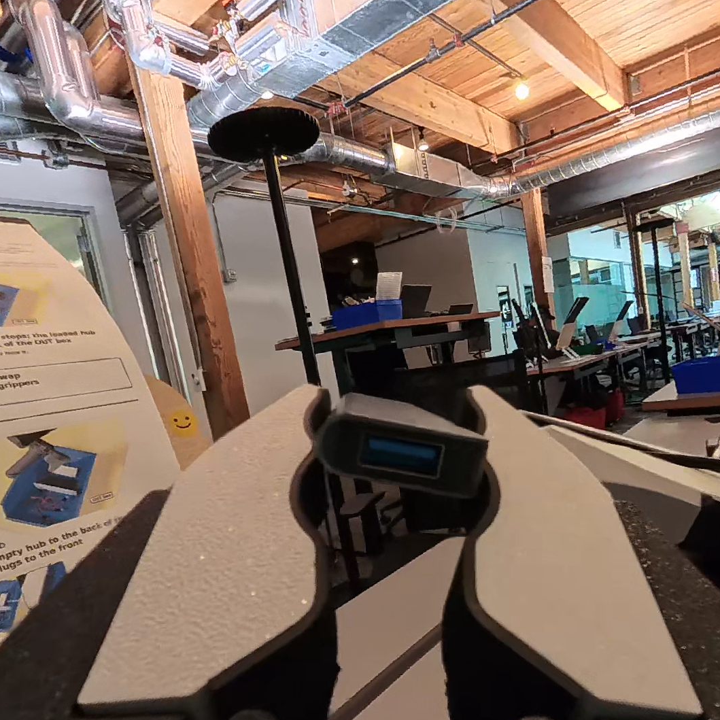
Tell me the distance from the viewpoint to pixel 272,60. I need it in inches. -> 122.3in
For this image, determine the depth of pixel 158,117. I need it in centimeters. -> 316.5cm
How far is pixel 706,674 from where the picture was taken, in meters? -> 0.058m
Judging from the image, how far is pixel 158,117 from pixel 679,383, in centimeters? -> 284.9cm
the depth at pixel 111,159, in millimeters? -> 4325mm
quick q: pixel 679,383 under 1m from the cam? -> nope
